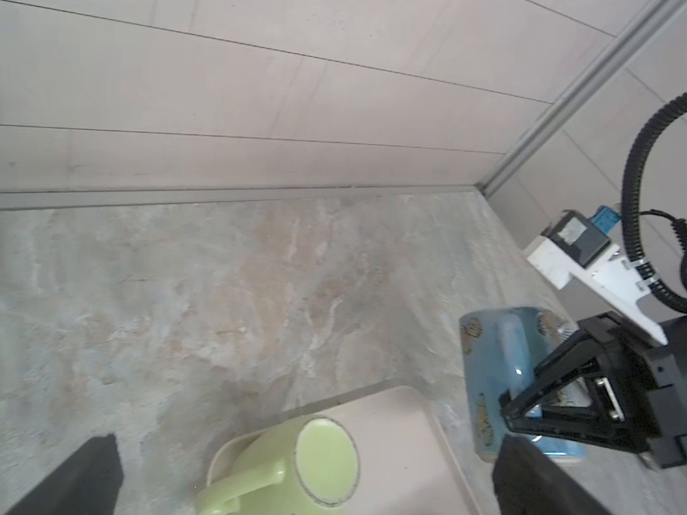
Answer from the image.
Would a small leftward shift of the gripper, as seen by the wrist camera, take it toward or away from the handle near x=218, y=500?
Toward
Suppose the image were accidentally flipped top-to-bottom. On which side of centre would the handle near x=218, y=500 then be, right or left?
Left
